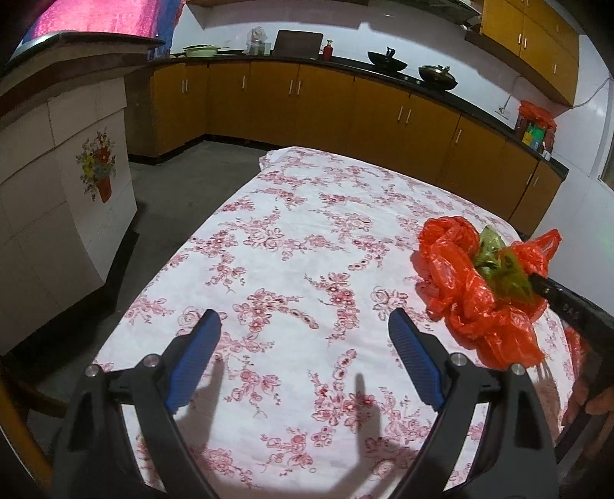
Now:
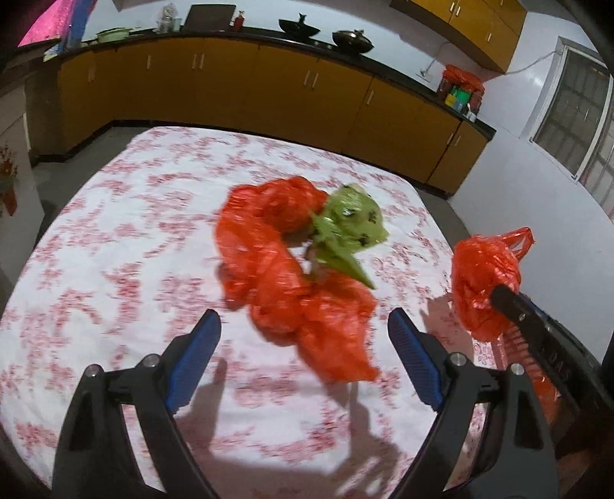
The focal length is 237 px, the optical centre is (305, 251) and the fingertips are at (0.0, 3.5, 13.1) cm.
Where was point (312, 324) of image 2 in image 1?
[498, 329]
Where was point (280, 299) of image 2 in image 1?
[483, 312]
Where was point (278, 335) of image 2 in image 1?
[469, 340]
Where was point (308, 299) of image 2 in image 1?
[496, 311]
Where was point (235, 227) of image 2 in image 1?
[447, 254]
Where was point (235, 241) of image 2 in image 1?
[448, 264]
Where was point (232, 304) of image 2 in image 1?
[432, 316]
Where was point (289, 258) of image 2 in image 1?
[483, 281]
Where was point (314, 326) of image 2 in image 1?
[499, 331]
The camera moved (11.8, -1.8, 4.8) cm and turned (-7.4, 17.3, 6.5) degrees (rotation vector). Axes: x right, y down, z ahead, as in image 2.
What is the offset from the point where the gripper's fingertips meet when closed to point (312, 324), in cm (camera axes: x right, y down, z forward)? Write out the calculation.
In image 1: (498, 329)
Lens distortion: too large to triangulate
Depth by eye ≈ 14.3 cm
Right of the camera ≈ 0.4 cm
Down from the camera ≈ 4.6 cm
From the fingertips = (right, down, depth) - fingertips = (0.4, 4.6, 14.3) - (0.0, 3.5, 13.1) = (0.4, 1.1, 1.2) cm
Is that point where the fingertips would close? maybe
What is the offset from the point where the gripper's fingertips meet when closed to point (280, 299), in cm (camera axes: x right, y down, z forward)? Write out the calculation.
In image 1: (483, 312)
Lens distortion: too large to triangulate
Depth by eye ≈ 14.8 cm
Right of the camera = (x - centre x) × depth / focal length = (280 - 305) × 14.8 / 237 = -1.6 cm
Down from the camera = (y - centre y) × depth / focal length = (299 - 251) × 14.8 / 237 = 3.0 cm
From the fingertips = (right, down, depth) - fingertips = (-1.6, 3.0, 14.8) - (0.0, 3.5, 13.1) = (-1.6, -0.5, 1.7) cm
Is that point where the fingertips would close? no
